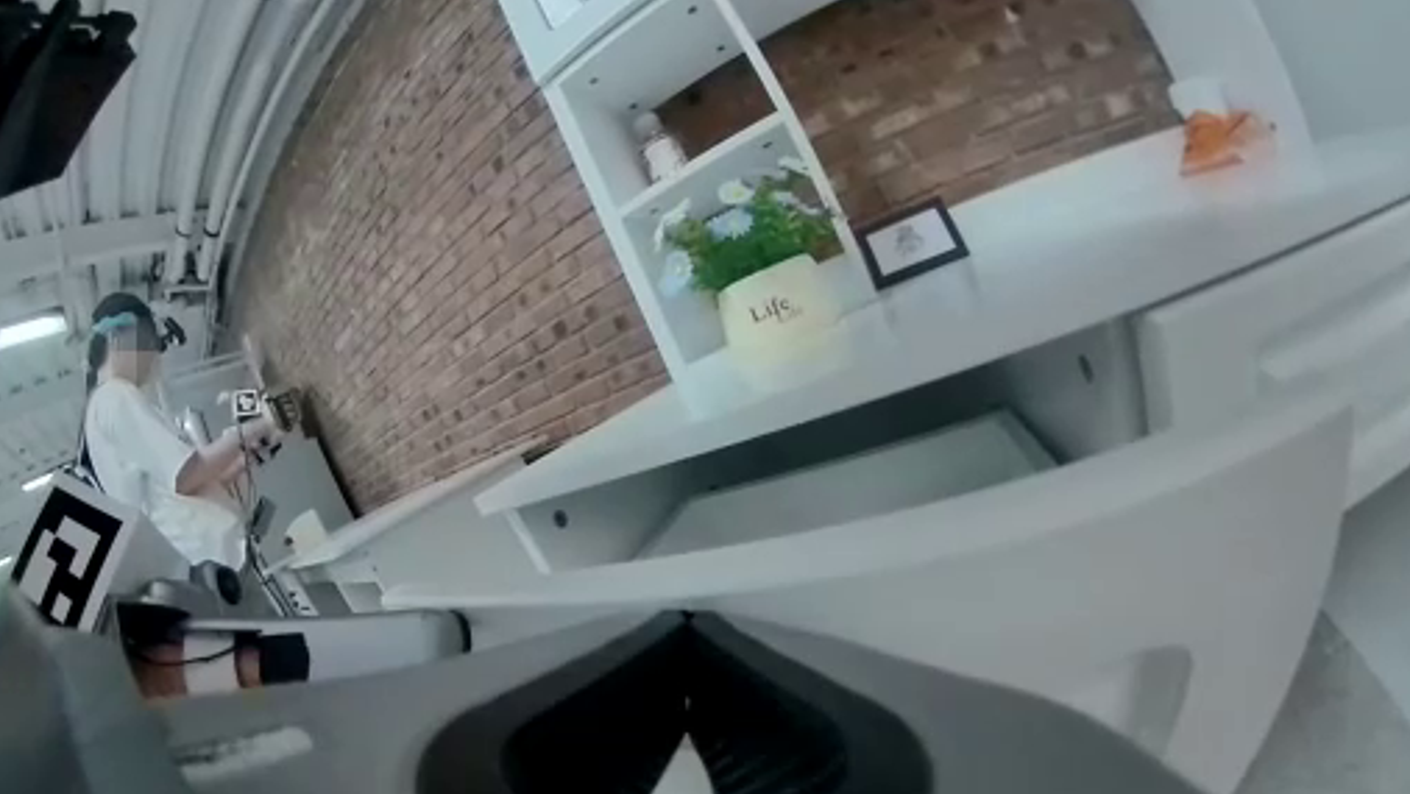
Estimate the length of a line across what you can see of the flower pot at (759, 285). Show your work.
Actual size ≈ 11.4 cm
Edges: (726, 335), (832, 291)
Size in the image = sqrt((832 - 726)^2 + (335 - 291)^2) = 115 px
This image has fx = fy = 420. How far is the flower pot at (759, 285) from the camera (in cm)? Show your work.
Depth = focal length * actual size / size in the image = 420 * 11.4 / 115 = 41.6 cm
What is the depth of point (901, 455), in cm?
36.6
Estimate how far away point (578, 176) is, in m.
0.898
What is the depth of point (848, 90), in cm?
65.5
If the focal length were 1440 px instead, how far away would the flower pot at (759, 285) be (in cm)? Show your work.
Depth = focal length * actual size / size in the image = 1440 * 11.4 / 115 = 142.7 cm
